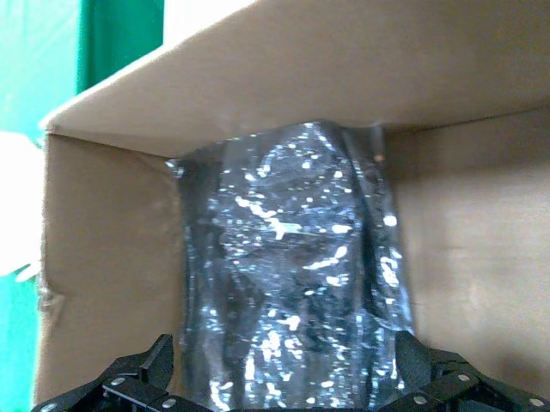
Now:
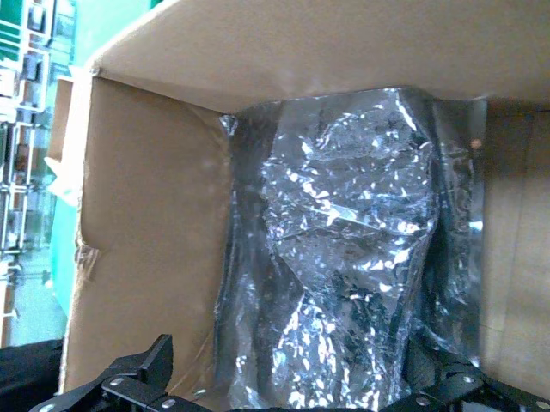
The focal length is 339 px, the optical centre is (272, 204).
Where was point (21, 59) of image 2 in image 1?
out of view
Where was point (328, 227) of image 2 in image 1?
[278, 240]
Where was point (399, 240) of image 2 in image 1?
[337, 240]
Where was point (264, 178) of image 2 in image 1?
[212, 211]
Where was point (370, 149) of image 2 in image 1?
[302, 171]
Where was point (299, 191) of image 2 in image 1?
[249, 215]
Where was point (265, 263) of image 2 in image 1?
[226, 285]
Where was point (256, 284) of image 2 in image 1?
[218, 309]
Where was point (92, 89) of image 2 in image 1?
[48, 145]
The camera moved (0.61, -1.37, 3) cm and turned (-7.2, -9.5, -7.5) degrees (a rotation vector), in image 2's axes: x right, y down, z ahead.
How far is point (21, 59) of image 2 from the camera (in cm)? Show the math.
In image 1: out of view, so can't triangulate
Depth ≈ 478.0 cm
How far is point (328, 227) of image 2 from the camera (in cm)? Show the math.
In image 1: (278, 240)
Lens distortion: small
Without the rotation = (278, 240) rotated by (7.2, 9.5, 7.5) degrees = (333, 202)
Shift in y = 202 - 227 = -25 px
Pixels from centre = 202 - 204 = -2 px
Depth = (focal length × move down - pixels from centre × move ahead) / shift = (339 × (-1.37) - (-2) × 3) / (-25) = (-464.43 - (-6)) / (-25) = -458.43 / (-25) = 18.3 cm
